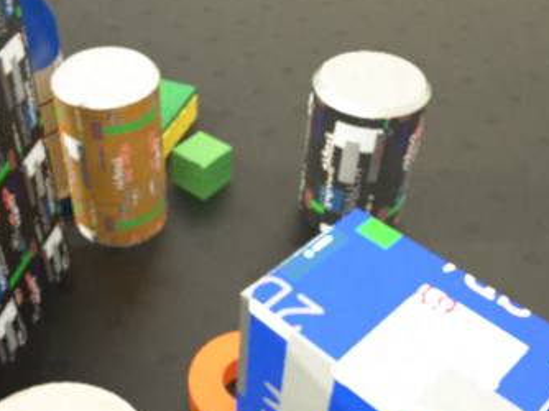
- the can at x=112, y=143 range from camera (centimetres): 43.0
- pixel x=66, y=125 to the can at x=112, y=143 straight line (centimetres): 3.1
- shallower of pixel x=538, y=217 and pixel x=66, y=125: pixel x=66, y=125
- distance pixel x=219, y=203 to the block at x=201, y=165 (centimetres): 3.5
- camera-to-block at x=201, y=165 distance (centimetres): 51.5
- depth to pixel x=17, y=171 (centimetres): 38.1
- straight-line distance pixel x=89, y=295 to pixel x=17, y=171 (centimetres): 11.1
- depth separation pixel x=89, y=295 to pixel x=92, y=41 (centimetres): 24.5
